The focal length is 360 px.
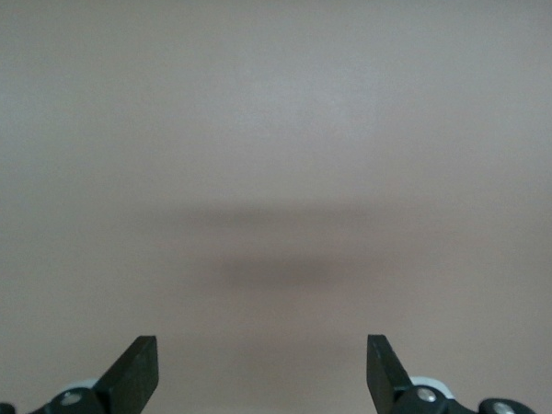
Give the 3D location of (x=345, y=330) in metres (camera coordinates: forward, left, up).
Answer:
(0.546, -0.107, -0.191)

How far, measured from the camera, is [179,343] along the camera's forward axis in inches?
22.00

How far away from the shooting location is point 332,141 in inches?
19.71

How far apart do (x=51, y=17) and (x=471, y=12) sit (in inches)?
22.28

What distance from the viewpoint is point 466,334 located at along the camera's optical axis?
0.541 m

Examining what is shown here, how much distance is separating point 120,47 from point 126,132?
11.4 cm

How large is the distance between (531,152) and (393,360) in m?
0.506

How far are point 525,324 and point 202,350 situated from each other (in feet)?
1.648

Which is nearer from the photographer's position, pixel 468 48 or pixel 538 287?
pixel 468 48

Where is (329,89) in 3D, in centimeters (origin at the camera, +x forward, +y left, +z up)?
(48.9, -7.4, 16.2)

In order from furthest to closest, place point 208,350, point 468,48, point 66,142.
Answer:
point 208,350 → point 66,142 → point 468,48

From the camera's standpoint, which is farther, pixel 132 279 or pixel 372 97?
pixel 132 279

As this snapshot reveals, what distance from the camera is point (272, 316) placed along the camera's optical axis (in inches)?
21.51

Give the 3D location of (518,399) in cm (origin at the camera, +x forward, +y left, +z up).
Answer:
(55.6, -38.8, -30.9)

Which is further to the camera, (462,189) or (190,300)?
(190,300)

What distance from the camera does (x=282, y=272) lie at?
0.535 m

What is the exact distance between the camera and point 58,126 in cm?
51.0

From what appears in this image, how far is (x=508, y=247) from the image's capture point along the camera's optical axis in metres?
0.517

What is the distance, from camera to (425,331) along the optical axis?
0.542 metres

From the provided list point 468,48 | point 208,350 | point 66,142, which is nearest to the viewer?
point 468,48

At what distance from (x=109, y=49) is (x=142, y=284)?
1.114ft

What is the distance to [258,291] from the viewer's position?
540mm

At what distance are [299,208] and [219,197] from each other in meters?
0.117
